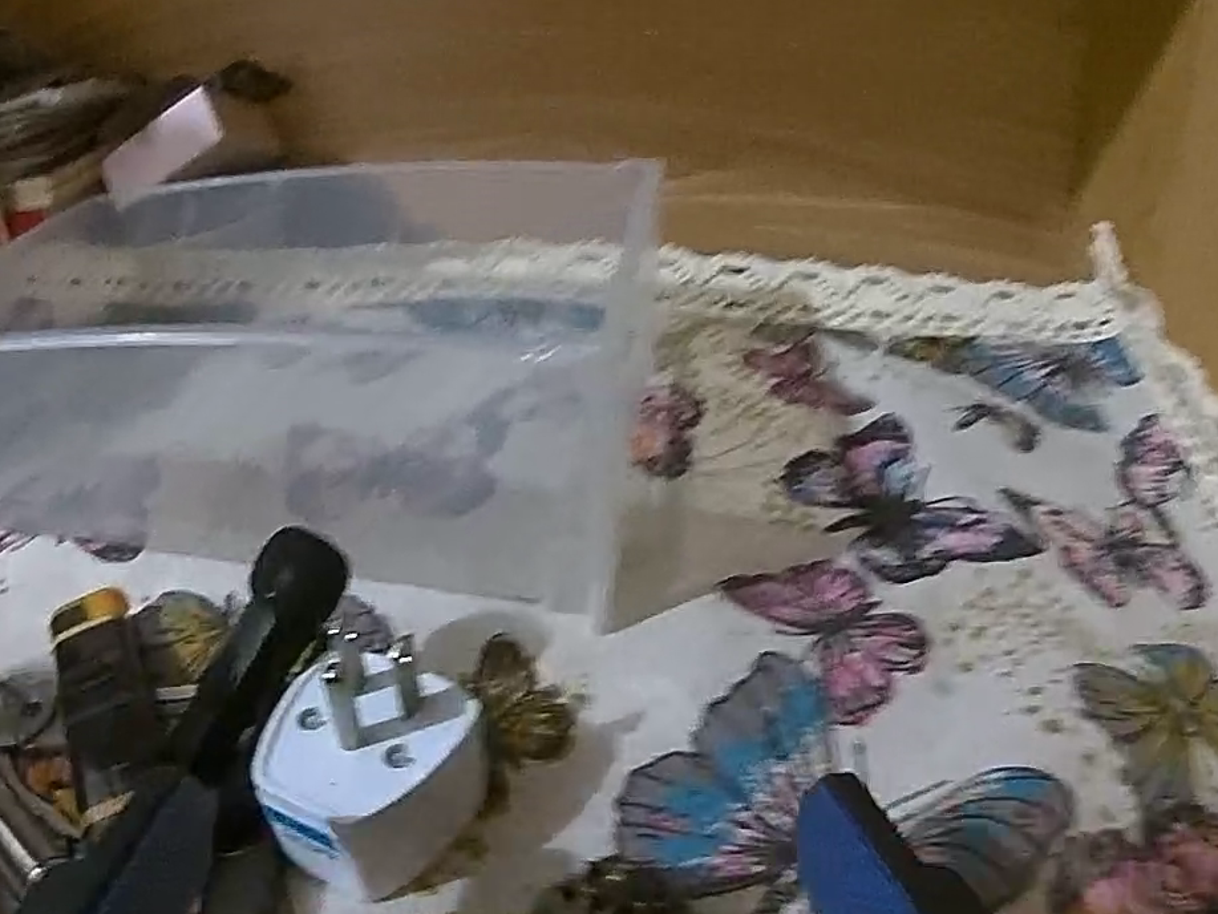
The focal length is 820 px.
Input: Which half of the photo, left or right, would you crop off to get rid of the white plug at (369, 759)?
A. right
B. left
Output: B
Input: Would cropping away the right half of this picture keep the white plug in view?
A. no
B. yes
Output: B
